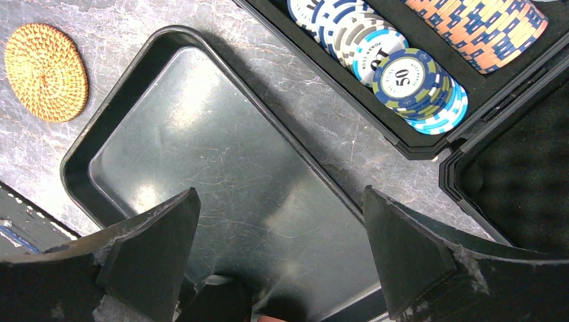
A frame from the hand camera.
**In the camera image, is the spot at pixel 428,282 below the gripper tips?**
Yes.

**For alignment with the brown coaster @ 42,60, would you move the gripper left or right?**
The answer is left.

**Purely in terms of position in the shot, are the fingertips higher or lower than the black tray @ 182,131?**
In the shot, the fingertips appear lower than the black tray @ 182,131.

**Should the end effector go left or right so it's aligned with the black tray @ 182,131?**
Should be left.

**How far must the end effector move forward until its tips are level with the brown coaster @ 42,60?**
Estimated 18.7 cm.

